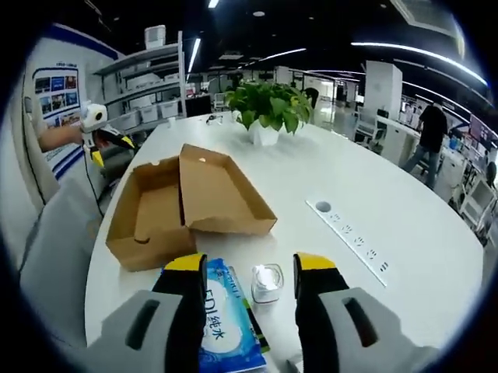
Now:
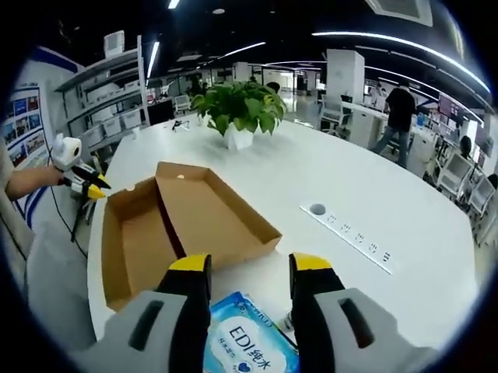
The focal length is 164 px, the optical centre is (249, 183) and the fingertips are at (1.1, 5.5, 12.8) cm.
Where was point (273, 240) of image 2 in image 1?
[267, 221]
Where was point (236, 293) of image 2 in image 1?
[219, 259]
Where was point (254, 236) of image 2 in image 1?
[251, 214]
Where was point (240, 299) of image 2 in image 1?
[220, 265]
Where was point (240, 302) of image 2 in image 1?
[219, 268]
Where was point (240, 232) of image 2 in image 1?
[241, 211]
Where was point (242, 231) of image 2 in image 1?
[244, 211]
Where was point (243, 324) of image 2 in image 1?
[214, 288]
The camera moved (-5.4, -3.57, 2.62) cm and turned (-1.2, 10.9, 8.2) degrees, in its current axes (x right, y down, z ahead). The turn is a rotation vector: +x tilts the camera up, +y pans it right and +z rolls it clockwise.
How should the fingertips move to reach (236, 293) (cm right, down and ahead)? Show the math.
Match in image 1: (219, 259)
Lens distortion: large, but it has little effect on this depth
Without the rotation = (219, 259) rotated by (1.2, -10.9, -8.2) degrees = (197, 264)
Disparity in x = 197 - 236 = -39 px
Pixels from centre = 197 - 249 = -52 px
Depth = (focal length * move right - pixels from centre * move ahead) / disparity = (164 * (-5.4) - (-52) * 2.62) / (-39) = (-885.6 - (-136.24)) / (-39) = -749.36 / (-39) = 19.2 cm
Right of the camera ~ -1.8 cm
Down from the camera ~ 15.4 cm
From the fingertips = (right, down, depth) - fingertips = (-1.8, 15.4, 19.2) - (1.1, 5.5, 12.8) = (-2.9, 9.9, 6.4) cm
Between the fingers? no
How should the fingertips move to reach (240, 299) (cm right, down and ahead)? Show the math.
Match in image 1: (220, 265)
Lens distortion: large, but it has little effect on this depth
Without the rotation = (220, 265) rotated by (1.2, -10.9, -8.2) degrees = (199, 270)
Disparity in x = 199 - 240 = -41 px
Pixels from centre = 199 - 249 = -50 px
Depth = (focal length * move right - pixels from centre * move ahead) / disparity = (164 * (-5.4) - (-50) * 2.62) / (-41) = (-885.6 - (-131)) / (-41) = -754.6 / (-41) = 18.4 cm
Right of the camera ~ -1.2 cm
Down from the camera ~ 15.9 cm
From the fingertips = (right, down, depth) - fingertips = (-1.2, 15.9, 18.4) - (1.1, 5.5, 12.8) = (-2.3, 10.4, 5.6) cm
Between the fingers? no
